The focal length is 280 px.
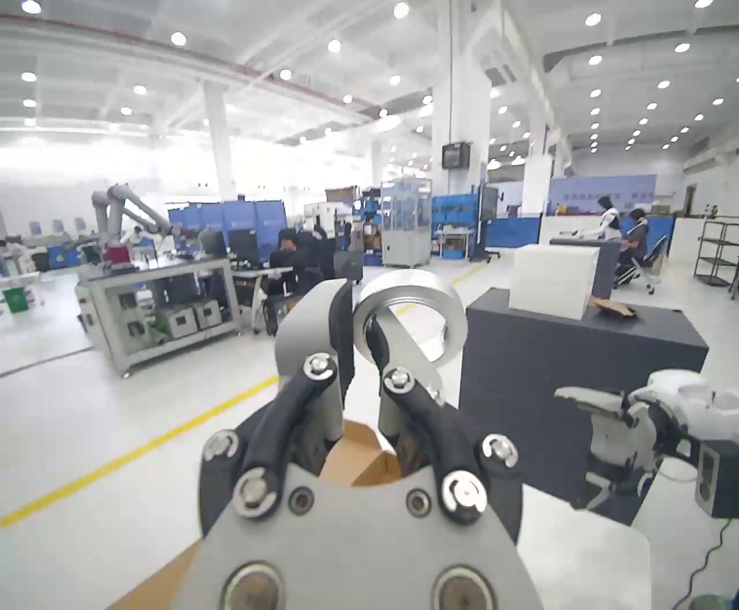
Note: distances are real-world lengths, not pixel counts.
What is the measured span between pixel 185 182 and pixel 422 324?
680.9cm

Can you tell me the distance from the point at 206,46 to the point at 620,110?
9755 mm

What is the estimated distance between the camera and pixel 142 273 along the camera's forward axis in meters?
2.415

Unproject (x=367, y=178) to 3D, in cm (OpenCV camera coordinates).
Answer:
(26.7, -412.0, 869.3)

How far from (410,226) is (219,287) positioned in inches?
178.21

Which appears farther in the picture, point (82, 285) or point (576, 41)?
point (576, 41)

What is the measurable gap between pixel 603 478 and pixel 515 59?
8.163 m

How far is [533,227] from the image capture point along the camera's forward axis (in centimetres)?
644.4

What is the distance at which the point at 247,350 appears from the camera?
281.9cm

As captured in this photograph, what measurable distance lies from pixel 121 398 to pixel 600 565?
2.857 m

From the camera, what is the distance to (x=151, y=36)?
13.185 ft

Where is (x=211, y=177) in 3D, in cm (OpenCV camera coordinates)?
(-375.2, -334.1, 684.0)

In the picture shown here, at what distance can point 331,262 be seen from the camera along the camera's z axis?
4.455 m

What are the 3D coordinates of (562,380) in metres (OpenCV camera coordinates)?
(0.739, 0.262, 0.979)

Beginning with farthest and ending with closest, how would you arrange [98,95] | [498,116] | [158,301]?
[498,116] → [98,95] → [158,301]

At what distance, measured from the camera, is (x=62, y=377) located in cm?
238.1

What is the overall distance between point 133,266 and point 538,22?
8270 millimetres

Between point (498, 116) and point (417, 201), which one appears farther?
point (498, 116)

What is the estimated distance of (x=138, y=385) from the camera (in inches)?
89.50

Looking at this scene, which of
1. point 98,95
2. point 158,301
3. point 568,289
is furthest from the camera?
point 98,95

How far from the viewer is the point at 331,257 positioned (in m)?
4.462

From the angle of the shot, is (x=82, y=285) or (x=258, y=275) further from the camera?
(x=258, y=275)

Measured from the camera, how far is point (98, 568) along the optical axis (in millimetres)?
984
